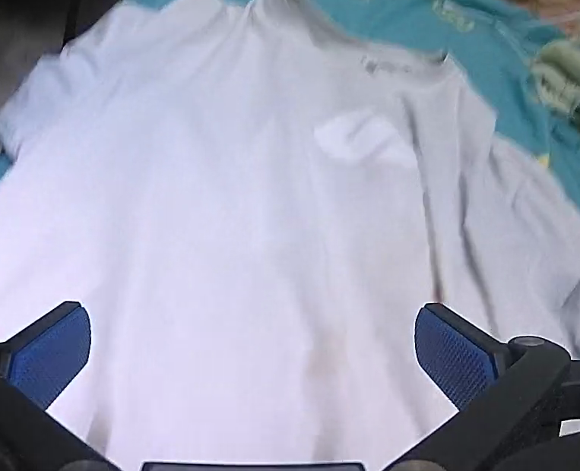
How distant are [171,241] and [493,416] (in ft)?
0.88

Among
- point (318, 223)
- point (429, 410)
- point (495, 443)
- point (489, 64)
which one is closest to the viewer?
point (495, 443)

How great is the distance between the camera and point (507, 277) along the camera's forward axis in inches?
14.80

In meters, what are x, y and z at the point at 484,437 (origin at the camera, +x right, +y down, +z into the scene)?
(0.027, 0.028, 0.071)

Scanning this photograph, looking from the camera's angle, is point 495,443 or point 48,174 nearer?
point 495,443

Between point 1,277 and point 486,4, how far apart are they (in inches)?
34.37

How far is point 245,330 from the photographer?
0.30m

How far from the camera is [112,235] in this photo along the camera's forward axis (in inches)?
12.33

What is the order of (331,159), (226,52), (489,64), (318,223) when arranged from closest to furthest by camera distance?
(318,223), (331,159), (226,52), (489,64)

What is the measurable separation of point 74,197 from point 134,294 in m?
0.08

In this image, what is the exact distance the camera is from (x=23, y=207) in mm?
303

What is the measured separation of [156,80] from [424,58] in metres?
0.33

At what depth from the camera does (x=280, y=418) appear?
0.882 ft

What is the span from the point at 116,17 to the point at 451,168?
0.31m

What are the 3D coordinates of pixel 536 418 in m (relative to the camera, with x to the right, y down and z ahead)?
(0.039, 0.030, 0.080)

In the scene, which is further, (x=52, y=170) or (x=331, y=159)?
(x=331, y=159)

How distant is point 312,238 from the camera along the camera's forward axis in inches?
13.69

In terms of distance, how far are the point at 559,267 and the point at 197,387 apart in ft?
1.04

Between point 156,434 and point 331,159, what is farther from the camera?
point 331,159

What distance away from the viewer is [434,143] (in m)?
0.48

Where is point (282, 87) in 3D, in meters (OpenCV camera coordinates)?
(-0.006, -0.125, 0.469)

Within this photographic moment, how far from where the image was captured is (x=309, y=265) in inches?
13.05

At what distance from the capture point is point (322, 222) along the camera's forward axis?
362 millimetres
